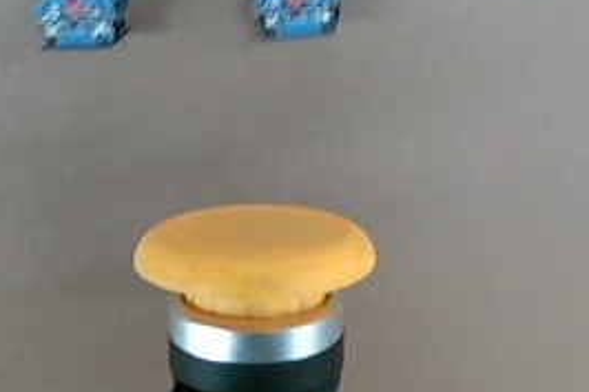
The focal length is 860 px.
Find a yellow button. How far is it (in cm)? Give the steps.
Pixel: (251, 262)
Edges: (136, 261), (373, 261)
Apparent size = 373 - 136 = 237 px
Physical size ≈ 3.9 cm
Distance = focal length · physical size / apparent size = 860 · 3.9 / 237 = 14.2 cm
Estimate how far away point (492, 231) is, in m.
0.428
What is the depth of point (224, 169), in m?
0.426
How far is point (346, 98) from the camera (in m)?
0.409
